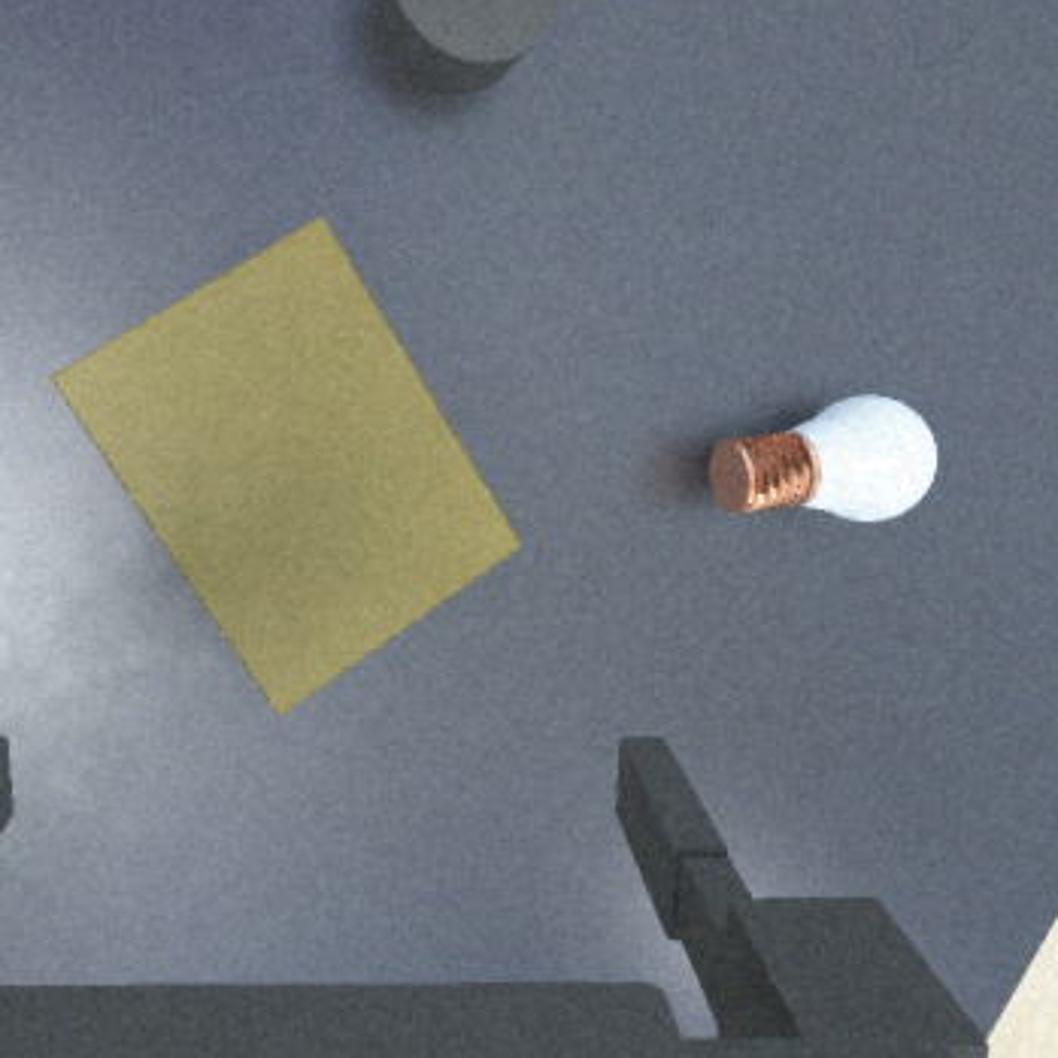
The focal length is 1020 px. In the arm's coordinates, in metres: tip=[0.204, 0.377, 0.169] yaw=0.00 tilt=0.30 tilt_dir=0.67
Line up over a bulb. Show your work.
Bulb: at (832, 462)
Spot straight below the gripper: (226, 606)
Error right in the image ≈ 0.194 m
Error up in the image ≈ 0.044 m
Image right, in the arm's axes = (cos(yaw), sin(yaw)) = (cos(0.00), sin(0.00)) = (1.000, 0.000)
Image up, in the arm's axes = (-sin(yaw), cos(yaw)) = (0.000, 1.000)
Move = error right · image right + error up · image up = 0.194 · (1.000, 0.000) + 0.044 · (0.000, 1.000) = (0.194, 0.044) m
Target = tip + move = (0.204, 0.377) + (0.194, 0.044) = (0.398, 0.421) m
Distance to move = √(0.194² + 0.044²) = 0.199 m
Lined up to begin with (within 0.02 m)? 0.199 ≥ 0.02, so no
